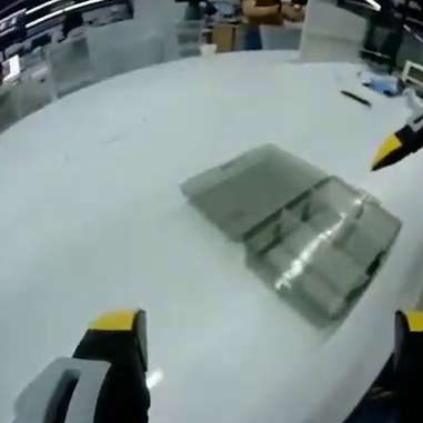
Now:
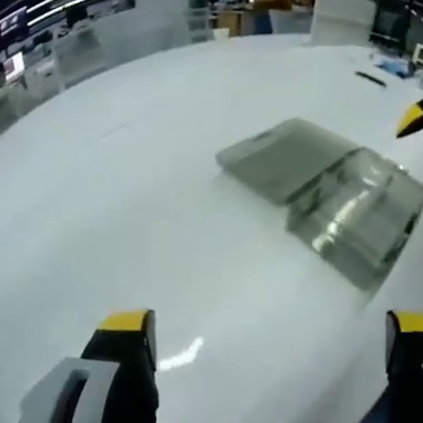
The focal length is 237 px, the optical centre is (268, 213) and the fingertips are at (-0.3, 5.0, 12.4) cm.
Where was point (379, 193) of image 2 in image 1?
[347, 226]
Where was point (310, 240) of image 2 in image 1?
[267, 277]
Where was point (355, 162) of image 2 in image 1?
[324, 193]
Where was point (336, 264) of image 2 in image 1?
[293, 303]
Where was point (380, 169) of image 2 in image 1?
[350, 200]
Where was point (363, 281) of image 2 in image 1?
[319, 322]
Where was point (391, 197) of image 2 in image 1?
[360, 229]
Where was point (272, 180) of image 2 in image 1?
[236, 211]
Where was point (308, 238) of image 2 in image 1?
[265, 275]
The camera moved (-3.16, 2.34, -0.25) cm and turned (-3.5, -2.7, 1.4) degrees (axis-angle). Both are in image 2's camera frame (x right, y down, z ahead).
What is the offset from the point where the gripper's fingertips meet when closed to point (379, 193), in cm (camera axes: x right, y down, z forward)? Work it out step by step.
Match in image 1: (347, 226)
Lens distortion: too large to triangulate
Depth by eye: about 26.5 cm
Right of the camera: about 13.5 cm
Down from the camera: about -2.4 cm
Offset = (right, down, depth) - fingertips = (13.5, -2.4, 26.5) - (-0.3, 5.0, 12.4) = (13.8, -7.4, 14.1) cm
If I closed now, would that point be between the fingertips? no
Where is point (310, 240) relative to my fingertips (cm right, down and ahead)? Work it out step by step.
Match in image 1: (267, 277)
Lens distortion: small
With the camera's turn undone = (267, 277) rotated by (3.5, 2.7, -1.4) degrees = (279, 262)
Shift in x = 279 - 310 = -31 px
Pixels from centre = 279 - 268 = 11 px
Depth = (focal length * move right - pixels from centre * move ahead) / shift = (237 * (-3.16) - 11 * (-0.25)) / (-31) = (-748.92 - (-2.75)) / (-31) = -746.17 / (-31) = 24.1 cm
Right of the camera = (x - centre x) * depth / focal length = (310 - 268) * 24.1 / 237 = 4.3 cm
Down from the camera = (y - centre y) * depth / focal length = (240 - 213) * 24.1 / 237 = 2.7 cm
Offset = (right, down, depth) - fingertips = (4.3, 2.7, 24.1) - (-0.3, 5.0, 12.4) = (4.6, -2.3, 11.7) cm
If I closed now, would that point be between the fingertips? no
